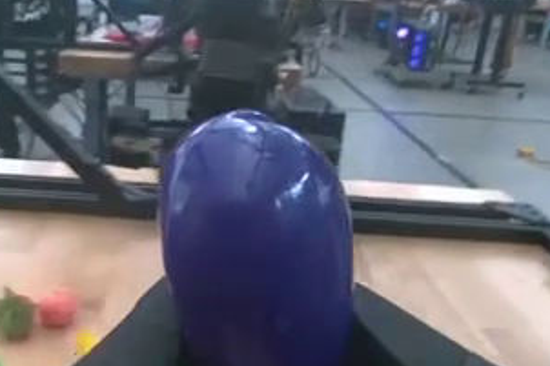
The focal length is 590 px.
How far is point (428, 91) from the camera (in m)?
4.819
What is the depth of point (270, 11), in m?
0.466
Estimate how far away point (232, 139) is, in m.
0.083
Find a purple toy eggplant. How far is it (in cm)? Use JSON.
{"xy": [255, 210], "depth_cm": 7.7}
